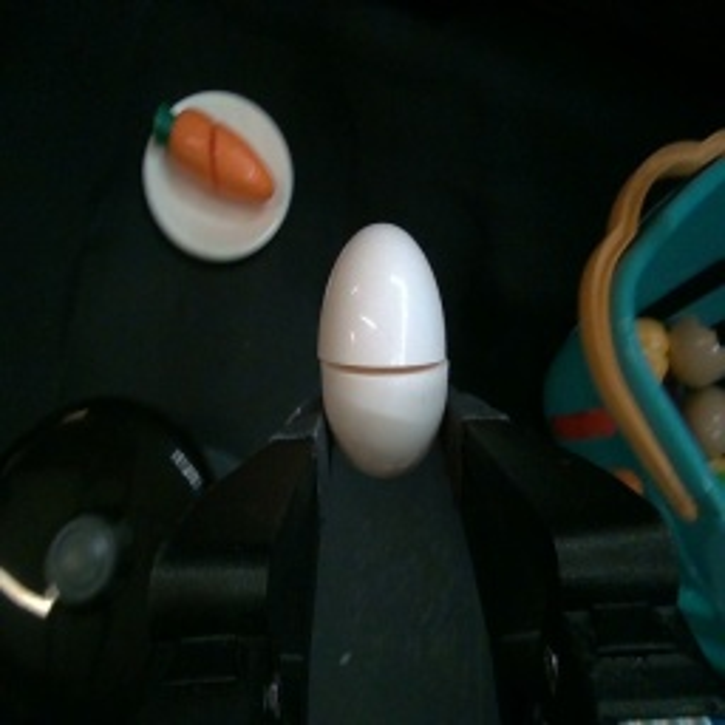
(1) How far does point <363, 488> lie from the point of view of this shot (centimeters)?
Solution: 37.9 centimetres
